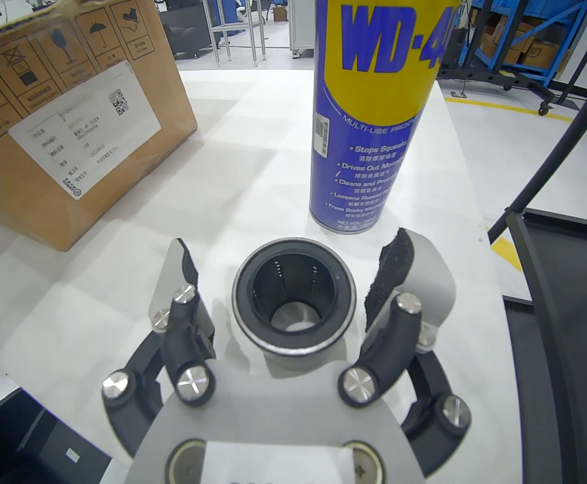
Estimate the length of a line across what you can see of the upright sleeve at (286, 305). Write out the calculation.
Actual size ≈ 5.7 cm
Edges: (232, 309), (356, 300)
Size in the image = √((356 - 232)² + (309 - 300)²) = 124 px
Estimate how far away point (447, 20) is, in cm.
7.9
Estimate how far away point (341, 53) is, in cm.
9.4
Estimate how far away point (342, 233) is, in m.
0.189
